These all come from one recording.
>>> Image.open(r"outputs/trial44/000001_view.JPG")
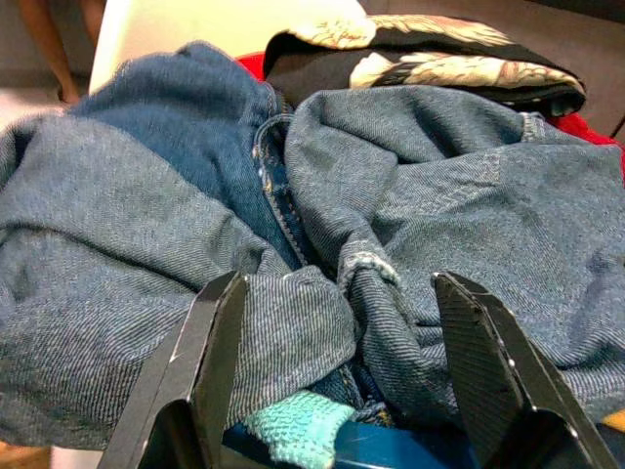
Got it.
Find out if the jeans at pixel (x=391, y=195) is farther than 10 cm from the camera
yes

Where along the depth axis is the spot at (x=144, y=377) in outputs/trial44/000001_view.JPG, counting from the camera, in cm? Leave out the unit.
7.2

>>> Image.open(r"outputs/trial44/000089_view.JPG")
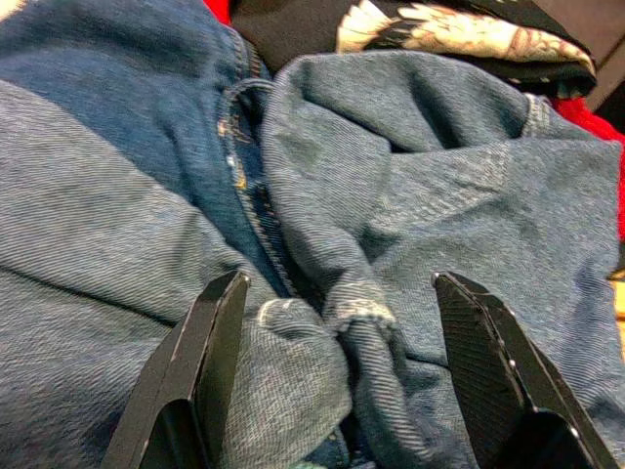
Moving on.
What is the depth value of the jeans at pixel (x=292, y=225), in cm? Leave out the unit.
13.1

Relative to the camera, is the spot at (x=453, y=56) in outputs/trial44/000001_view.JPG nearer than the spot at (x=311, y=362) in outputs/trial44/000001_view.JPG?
no

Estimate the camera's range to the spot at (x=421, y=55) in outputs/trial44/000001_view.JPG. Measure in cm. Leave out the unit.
21.9

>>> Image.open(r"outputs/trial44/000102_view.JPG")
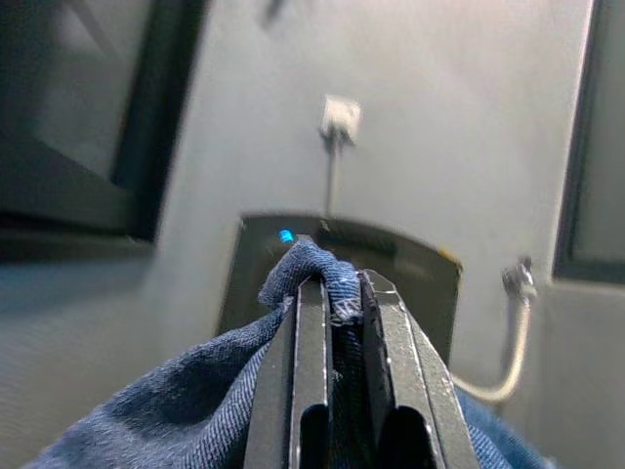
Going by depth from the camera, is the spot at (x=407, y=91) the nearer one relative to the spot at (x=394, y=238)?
no

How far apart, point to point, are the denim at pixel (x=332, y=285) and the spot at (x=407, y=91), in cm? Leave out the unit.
91.3

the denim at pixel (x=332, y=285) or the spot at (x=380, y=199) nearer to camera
denim at pixel (x=332, y=285)

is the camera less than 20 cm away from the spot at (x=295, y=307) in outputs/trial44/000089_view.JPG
yes

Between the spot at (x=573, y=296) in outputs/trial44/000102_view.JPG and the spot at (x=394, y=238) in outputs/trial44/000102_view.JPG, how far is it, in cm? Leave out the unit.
52.5

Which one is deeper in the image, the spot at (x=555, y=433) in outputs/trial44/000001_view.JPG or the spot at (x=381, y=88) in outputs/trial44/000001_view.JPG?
spot at (x=381, y=88) in outputs/trial44/000001_view.JPG

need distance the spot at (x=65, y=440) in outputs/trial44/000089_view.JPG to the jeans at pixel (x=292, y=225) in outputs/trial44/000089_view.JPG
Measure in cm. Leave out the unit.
8.0

